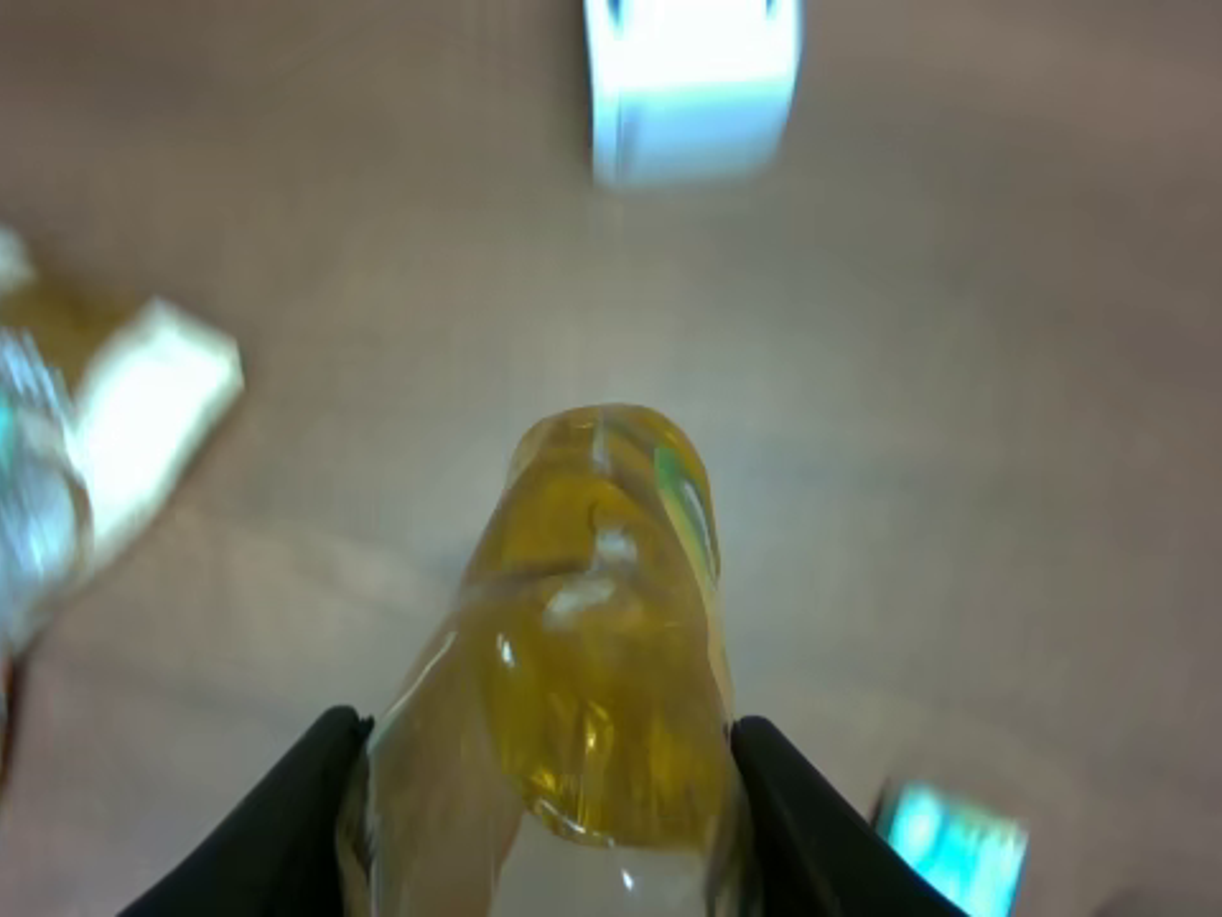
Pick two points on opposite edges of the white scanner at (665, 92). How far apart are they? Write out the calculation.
Real size ≈ 8.8 cm
Edge pixels: (591, 92), (793, 92)
Size in pixels = 793 − 591 = 202 px
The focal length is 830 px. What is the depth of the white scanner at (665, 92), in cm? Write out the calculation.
Depth = focal length × real size ÷ size in pixels = 830 × 8.8 ÷ 202 = 36.2 cm
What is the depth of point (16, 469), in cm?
32.0
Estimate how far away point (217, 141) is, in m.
0.393
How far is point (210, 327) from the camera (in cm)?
37.7
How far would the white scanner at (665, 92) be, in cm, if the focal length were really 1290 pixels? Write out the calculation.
Depth = focal length × real size ÷ size in pixels = 1290 × 8.8 ÷ 202 = 56.2 cm
